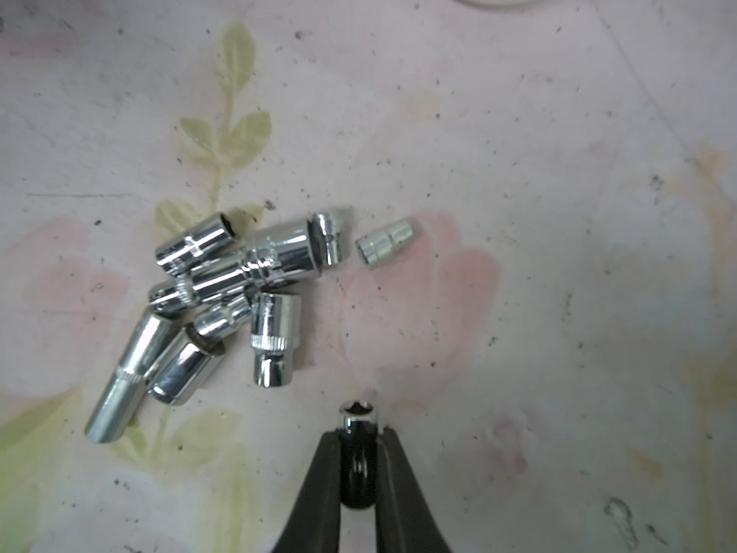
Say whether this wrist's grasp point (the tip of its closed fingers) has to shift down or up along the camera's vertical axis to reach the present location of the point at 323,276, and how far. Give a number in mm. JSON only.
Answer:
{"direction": "up", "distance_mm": 50}

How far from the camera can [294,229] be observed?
0.325 ft

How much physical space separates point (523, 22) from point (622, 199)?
72mm

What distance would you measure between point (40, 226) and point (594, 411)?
0.713ft

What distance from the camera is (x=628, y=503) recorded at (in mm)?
117

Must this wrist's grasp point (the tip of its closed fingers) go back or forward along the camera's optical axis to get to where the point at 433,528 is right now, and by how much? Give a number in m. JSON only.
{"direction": "back", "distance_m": 0.034}

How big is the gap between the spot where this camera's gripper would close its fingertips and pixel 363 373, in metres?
0.03

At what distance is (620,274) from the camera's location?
118 mm

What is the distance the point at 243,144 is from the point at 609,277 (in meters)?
0.14

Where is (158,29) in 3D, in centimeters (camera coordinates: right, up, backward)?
(-8.2, 8.9, -11.5)

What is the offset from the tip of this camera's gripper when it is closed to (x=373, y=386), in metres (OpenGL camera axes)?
(0.005, 0.012, -0.019)

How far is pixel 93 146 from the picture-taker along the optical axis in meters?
0.11

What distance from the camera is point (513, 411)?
11.6 centimetres

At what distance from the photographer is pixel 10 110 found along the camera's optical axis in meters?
0.11

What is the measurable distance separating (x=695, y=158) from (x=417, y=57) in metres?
0.11

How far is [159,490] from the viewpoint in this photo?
0.11 meters

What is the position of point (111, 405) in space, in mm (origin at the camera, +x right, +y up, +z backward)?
(-89, -41, -103)

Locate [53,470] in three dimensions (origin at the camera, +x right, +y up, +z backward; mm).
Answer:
(-118, -68, -111)

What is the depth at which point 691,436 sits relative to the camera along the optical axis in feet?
0.39

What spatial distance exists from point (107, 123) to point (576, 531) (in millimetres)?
225

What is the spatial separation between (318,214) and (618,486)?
0.463ft

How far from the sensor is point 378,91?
11.7 cm
